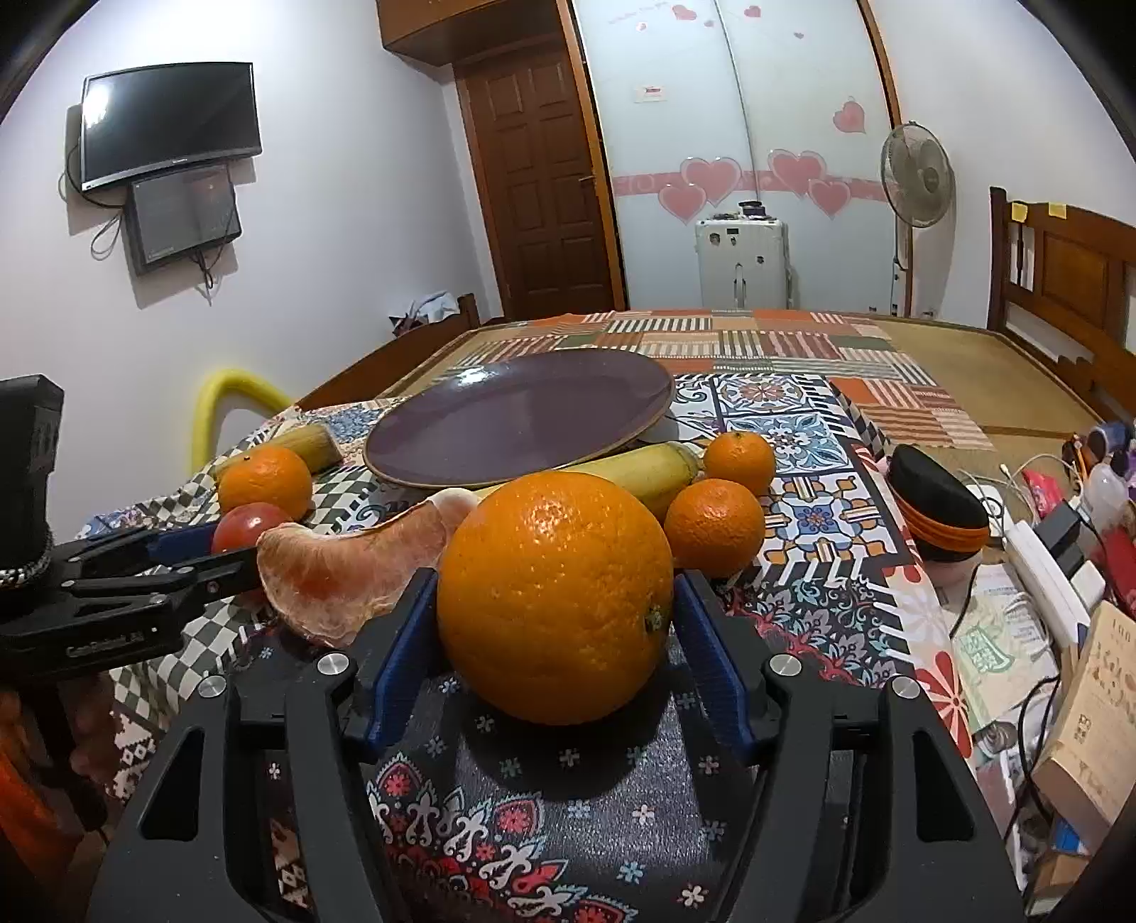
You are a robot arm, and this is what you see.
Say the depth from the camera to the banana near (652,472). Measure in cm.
16.8 cm from the camera.
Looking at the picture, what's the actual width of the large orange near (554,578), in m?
Around 0.057 m across.
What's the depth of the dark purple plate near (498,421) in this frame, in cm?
It's 29.0 cm away.
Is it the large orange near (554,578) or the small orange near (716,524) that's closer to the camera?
Looks like the large orange.
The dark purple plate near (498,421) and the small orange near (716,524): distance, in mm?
Roughly 183 mm.
